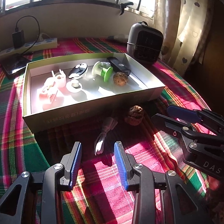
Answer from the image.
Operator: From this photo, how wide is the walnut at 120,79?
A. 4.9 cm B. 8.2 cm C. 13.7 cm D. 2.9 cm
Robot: D
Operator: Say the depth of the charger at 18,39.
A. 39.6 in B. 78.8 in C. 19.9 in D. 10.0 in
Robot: D
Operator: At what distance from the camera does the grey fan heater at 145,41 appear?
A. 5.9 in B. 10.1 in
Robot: B
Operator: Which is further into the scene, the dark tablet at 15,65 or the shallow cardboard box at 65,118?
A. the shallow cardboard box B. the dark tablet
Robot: B
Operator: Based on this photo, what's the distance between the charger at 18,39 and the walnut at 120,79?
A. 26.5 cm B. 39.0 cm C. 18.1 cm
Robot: B
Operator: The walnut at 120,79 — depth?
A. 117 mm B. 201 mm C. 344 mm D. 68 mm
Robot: B
